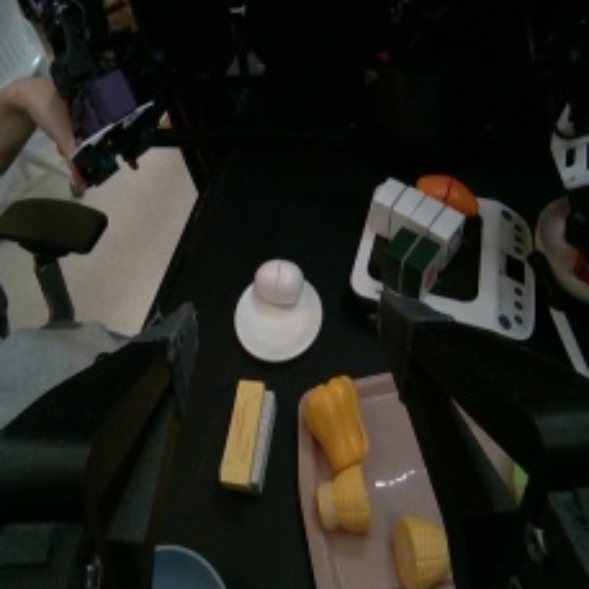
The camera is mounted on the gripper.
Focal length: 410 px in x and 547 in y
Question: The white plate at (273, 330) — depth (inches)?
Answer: 17.4in

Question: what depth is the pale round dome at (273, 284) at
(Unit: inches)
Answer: 17.6in

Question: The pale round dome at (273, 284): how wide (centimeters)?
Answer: 5.4cm

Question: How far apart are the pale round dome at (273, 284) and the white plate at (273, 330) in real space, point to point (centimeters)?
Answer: 3.8cm

